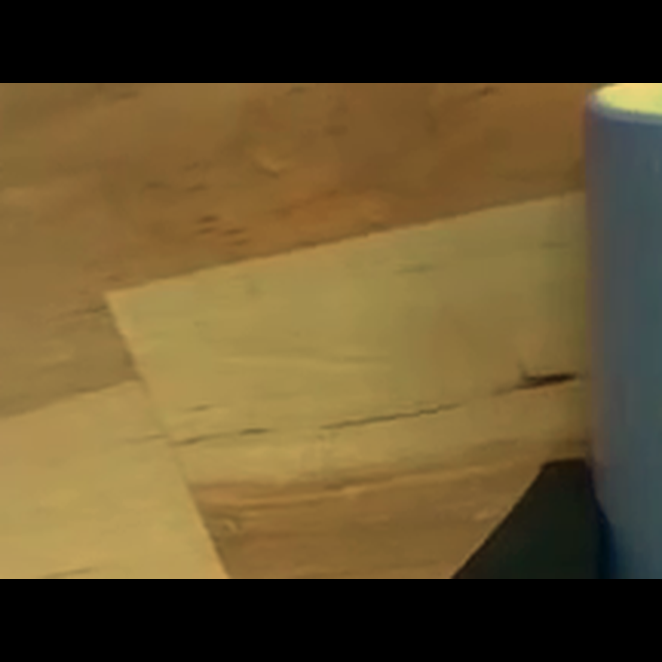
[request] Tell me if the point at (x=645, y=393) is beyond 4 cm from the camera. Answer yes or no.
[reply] yes
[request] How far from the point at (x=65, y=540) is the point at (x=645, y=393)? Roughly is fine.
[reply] The distance is about 6 cm.
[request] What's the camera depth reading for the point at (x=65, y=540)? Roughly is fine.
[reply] It's roughly 10 cm from the lens.
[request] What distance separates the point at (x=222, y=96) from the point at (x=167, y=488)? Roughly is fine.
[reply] Close to 4 cm.
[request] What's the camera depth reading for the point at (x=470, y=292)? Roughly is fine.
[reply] About 8 cm.
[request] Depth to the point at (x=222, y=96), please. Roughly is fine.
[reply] Maybe 8 cm.
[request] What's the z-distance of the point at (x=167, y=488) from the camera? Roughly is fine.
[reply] Maybe 10 cm.
